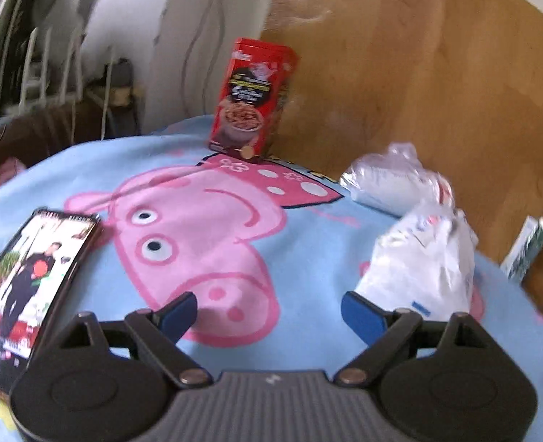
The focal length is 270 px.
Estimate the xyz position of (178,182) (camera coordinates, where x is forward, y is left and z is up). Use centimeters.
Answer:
(26.8, 9.7, 4.1)

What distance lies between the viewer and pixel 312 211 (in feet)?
0.947

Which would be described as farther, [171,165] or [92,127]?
[92,127]

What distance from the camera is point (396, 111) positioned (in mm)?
404

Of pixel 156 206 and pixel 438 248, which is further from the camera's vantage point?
pixel 156 206

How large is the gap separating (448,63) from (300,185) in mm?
342

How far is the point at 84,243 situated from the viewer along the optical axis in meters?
0.152

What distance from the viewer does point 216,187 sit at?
281 millimetres

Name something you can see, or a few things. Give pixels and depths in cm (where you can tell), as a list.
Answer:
- magazine (32, 292)
- red box (252, 100): 34.7 cm
- sheet (302, 245): 22.7 cm
- white plastic bag (429, 263): 14.8 cm

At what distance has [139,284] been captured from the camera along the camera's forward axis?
0.147 metres

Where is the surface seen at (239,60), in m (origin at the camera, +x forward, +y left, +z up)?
(0.327, 0.045, 0.226)

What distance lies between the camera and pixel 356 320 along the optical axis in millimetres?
125

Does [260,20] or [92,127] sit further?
[260,20]

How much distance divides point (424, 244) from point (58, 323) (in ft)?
0.738

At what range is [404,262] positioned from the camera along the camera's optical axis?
0.157 m

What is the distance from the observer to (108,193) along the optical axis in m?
0.218

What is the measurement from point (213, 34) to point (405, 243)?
581 mm

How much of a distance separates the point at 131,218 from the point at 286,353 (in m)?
0.156
